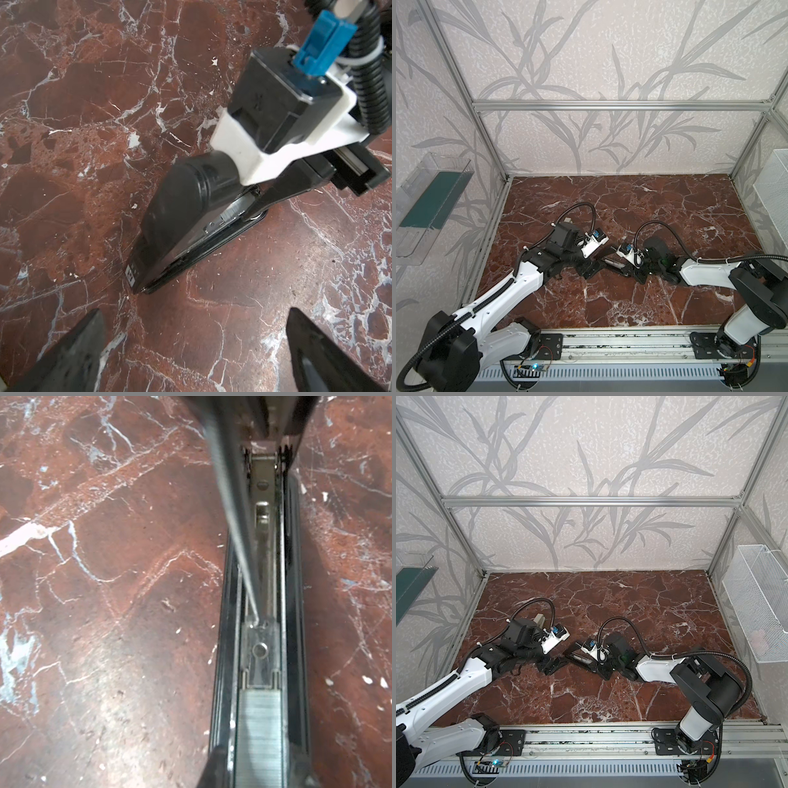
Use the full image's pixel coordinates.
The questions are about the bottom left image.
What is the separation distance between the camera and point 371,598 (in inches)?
5.04

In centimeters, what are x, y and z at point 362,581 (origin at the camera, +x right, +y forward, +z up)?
(7.3, 13.1, 0.4)

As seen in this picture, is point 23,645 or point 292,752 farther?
point 23,645

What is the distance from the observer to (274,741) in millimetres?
87

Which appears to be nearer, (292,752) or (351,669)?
(292,752)

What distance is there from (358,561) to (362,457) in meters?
0.054

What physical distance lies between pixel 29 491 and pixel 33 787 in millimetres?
137

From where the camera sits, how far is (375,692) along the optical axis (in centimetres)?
11.7

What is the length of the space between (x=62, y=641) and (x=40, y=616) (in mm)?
18

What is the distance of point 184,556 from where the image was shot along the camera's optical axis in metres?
0.158

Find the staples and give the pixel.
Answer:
(259,724)

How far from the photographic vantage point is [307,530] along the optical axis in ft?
0.477

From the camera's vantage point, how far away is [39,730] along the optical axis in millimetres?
151

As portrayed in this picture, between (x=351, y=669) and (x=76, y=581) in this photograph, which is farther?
(x=76, y=581)

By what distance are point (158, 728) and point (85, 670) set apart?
1.62 inches

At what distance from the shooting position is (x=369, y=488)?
0.470ft

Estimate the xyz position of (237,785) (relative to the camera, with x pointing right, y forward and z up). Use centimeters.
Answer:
(1.1, 7.9, -4.3)

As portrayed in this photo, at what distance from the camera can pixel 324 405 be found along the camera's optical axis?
0.541ft
